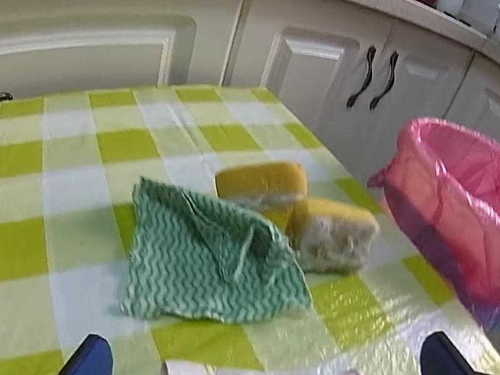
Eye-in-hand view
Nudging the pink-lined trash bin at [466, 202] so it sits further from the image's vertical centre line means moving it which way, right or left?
right
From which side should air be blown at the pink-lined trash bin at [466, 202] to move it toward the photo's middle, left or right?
right
